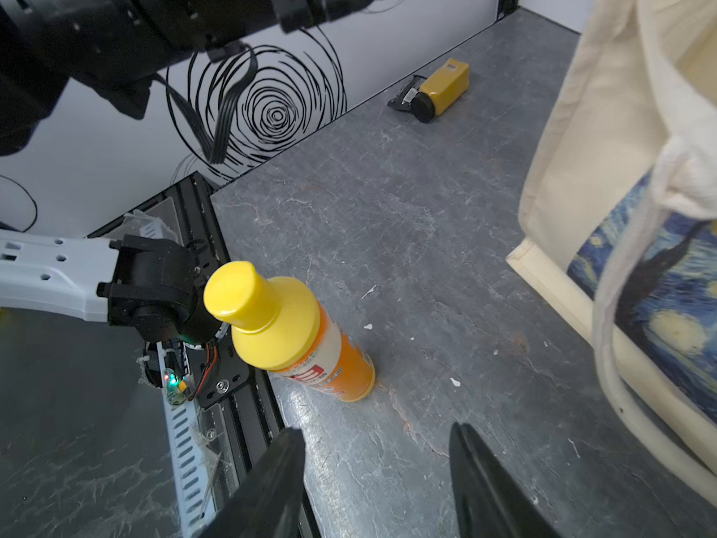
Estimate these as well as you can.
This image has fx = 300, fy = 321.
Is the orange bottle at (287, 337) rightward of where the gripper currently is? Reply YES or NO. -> NO
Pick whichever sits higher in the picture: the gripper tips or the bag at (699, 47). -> the bag at (699, 47)
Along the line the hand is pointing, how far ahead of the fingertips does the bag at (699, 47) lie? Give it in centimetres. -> 15.4 centimetres
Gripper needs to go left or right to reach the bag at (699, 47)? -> right
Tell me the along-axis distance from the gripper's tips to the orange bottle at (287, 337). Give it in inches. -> 2.8 inches
